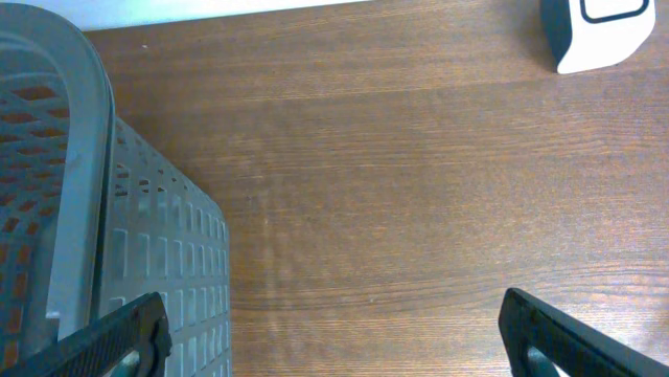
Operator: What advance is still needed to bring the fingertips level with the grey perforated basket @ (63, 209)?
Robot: 5.1 cm.
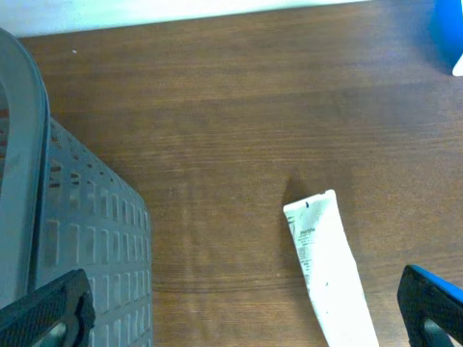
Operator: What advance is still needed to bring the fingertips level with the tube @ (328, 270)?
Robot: 20.0 cm.
